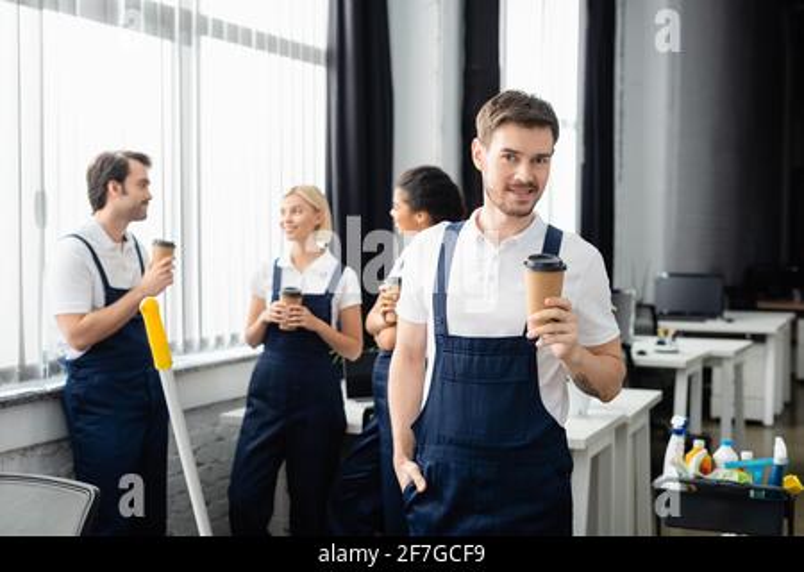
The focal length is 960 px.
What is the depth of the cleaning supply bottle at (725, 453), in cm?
246.7
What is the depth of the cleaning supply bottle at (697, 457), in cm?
245.9
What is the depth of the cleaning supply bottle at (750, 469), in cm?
249.6
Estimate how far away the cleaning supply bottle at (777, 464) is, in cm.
232.8
